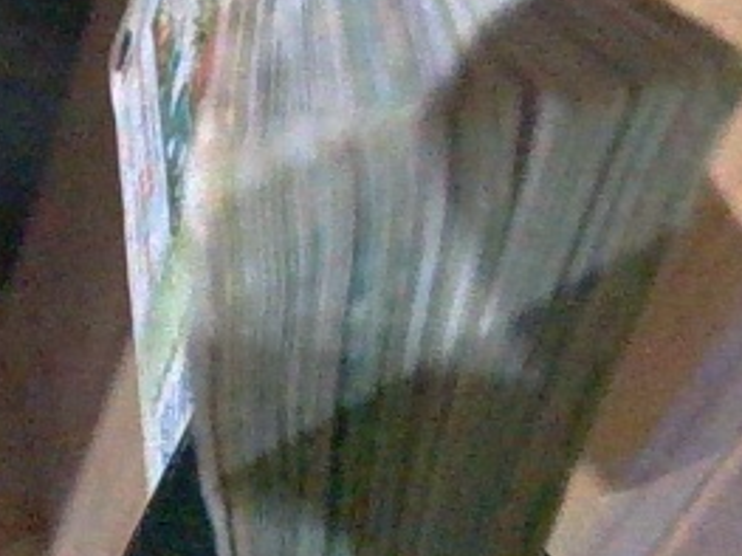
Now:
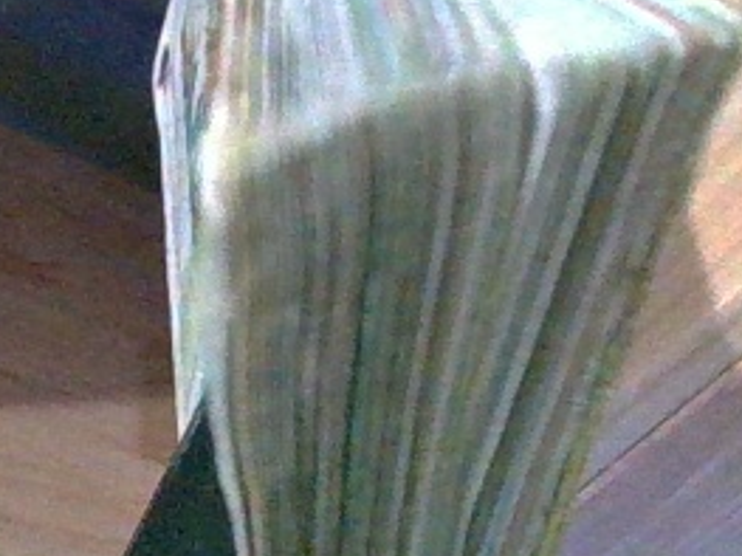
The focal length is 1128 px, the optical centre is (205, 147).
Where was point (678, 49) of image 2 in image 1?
moved
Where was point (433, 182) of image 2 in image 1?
moved
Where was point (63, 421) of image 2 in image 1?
out of view
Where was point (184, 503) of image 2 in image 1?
on the gripper
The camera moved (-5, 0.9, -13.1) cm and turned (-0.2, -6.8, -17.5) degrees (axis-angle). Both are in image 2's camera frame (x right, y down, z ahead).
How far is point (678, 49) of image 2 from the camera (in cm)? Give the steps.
Match in image 1: it moved, so can't triangulate
Depth ≈ 5.7 cm
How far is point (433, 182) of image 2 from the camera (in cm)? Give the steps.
Match in image 1: it moved, so can't triangulate
Depth ≈ 5.5 cm
